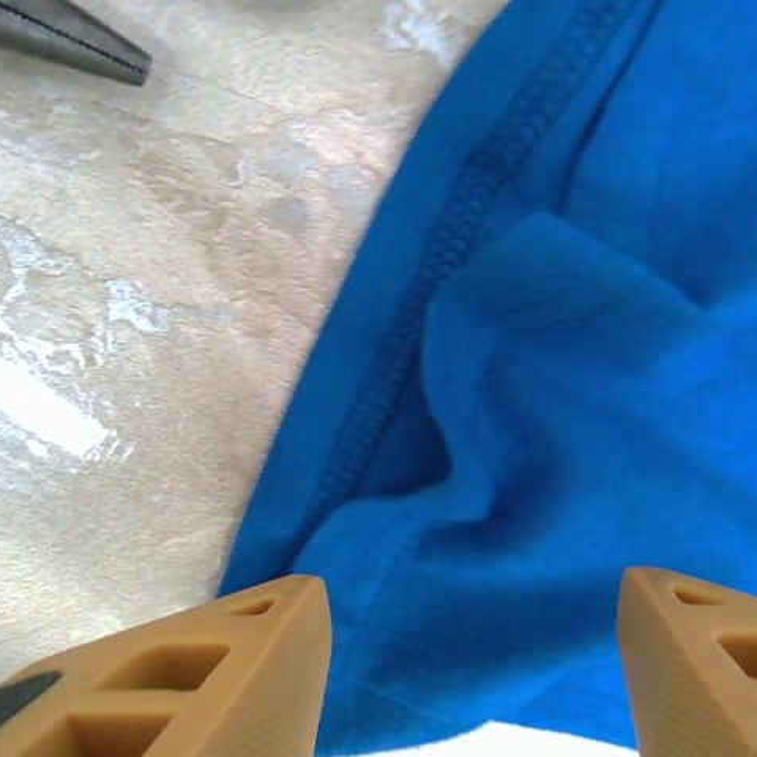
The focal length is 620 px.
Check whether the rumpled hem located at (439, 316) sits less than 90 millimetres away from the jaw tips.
Yes.
